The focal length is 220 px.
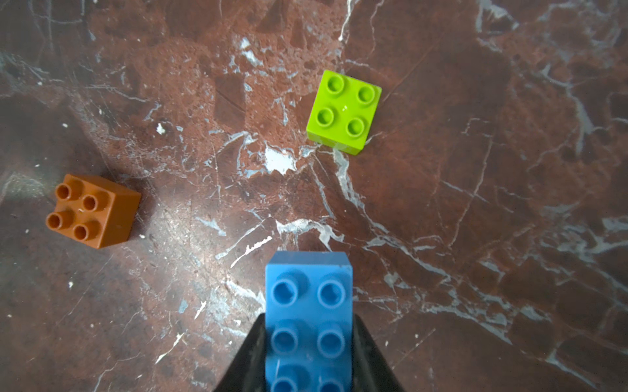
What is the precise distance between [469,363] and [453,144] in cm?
12.5

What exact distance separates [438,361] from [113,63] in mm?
270

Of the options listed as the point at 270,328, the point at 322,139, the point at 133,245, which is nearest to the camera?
the point at 270,328

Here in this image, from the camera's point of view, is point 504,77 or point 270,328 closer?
point 270,328

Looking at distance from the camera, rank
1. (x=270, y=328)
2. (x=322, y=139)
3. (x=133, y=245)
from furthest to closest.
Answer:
(x=133, y=245), (x=322, y=139), (x=270, y=328)

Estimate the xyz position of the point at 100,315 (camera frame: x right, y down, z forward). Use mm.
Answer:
(-136, 73, 146)

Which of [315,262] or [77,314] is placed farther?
[77,314]

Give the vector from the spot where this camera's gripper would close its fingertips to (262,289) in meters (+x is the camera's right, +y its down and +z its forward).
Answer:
(-0.029, 0.004, 0.045)

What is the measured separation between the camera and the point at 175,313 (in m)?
0.143

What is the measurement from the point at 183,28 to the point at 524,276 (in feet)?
0.830

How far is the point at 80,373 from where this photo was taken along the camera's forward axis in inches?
5.81

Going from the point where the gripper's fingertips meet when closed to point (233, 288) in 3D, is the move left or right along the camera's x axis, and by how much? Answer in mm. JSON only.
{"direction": "left", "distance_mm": 47}

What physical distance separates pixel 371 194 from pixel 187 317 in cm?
13.8

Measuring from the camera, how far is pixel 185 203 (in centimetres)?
14.1

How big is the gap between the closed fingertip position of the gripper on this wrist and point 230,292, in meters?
0.068

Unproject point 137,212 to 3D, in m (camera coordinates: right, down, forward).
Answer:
(-0.109, 0.009, 0.143)

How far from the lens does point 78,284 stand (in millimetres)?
146

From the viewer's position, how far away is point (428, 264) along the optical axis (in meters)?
0.135

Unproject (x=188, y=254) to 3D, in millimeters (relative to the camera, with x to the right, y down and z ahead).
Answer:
(-76, 34, 142)

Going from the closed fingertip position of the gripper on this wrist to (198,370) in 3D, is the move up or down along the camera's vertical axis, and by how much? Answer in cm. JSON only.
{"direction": "down", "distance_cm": 5.4}

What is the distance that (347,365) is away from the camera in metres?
0.079

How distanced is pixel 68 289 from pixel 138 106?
0.123 meters

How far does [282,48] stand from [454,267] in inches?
6.42

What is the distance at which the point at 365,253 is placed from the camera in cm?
13.6

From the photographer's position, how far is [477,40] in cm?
13.0

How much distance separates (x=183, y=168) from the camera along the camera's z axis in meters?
0.141
